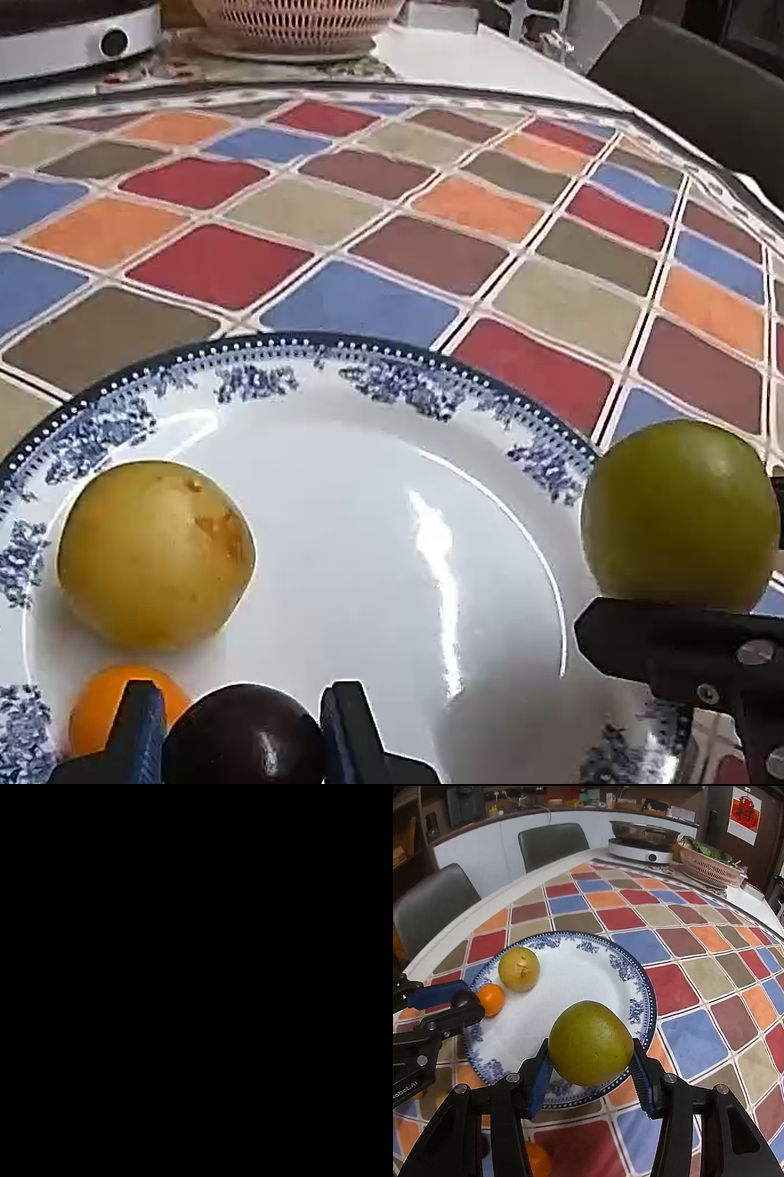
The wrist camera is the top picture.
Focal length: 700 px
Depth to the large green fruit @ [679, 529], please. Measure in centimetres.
About 13.2 centimetres.

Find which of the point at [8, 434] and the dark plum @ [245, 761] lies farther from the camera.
The point at [8, 434].

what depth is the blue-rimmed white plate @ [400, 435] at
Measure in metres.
About 0.242 metres.

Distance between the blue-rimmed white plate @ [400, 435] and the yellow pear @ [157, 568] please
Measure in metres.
About 0.113 metres.

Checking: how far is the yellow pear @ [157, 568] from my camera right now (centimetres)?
About 14.5 centimetres.

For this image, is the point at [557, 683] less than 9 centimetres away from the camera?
No.

